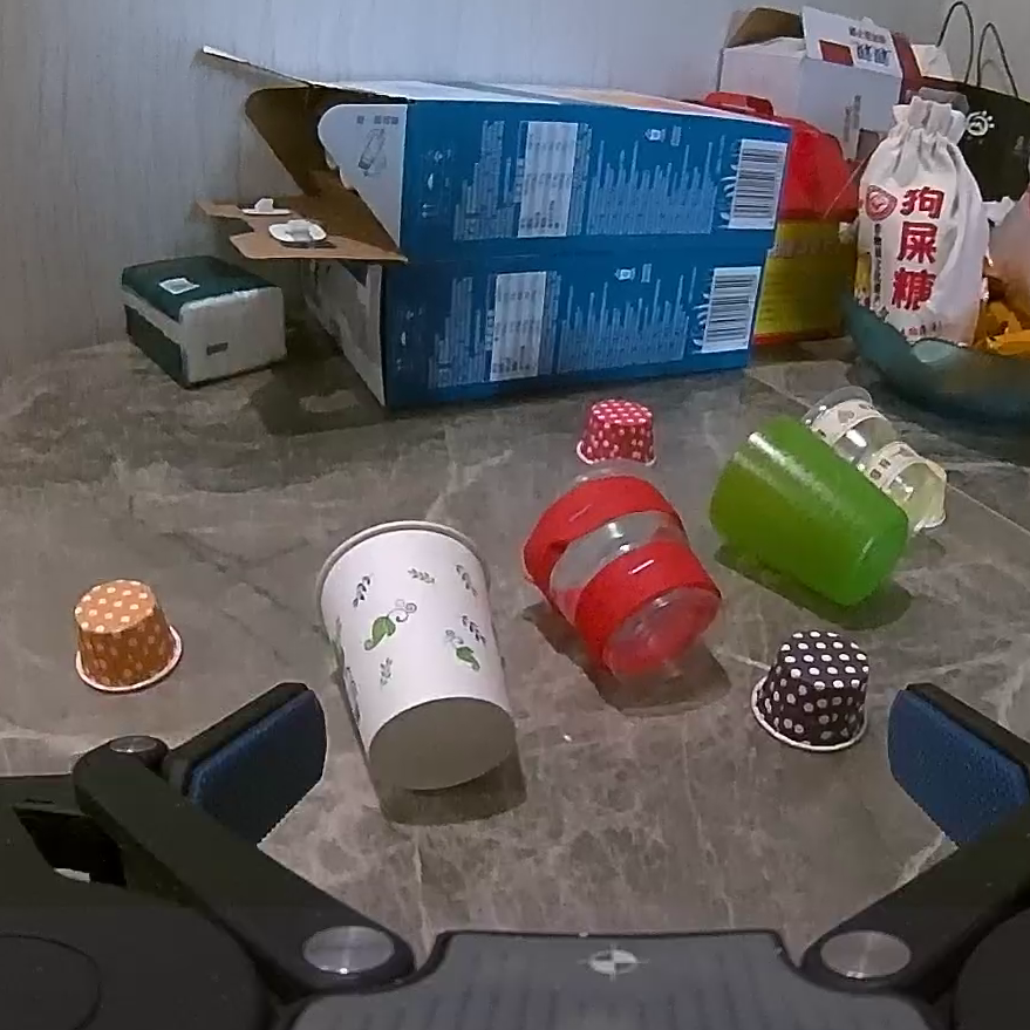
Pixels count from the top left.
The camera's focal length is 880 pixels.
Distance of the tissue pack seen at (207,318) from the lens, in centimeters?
56.6 cm

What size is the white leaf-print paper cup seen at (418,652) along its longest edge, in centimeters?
9.9 cm

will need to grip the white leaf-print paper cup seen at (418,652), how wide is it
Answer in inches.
2.2 in

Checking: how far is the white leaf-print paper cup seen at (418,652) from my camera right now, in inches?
11.1 in

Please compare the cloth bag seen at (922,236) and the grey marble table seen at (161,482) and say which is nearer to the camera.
the grey marble table

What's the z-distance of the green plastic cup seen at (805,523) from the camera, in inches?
16.1 in

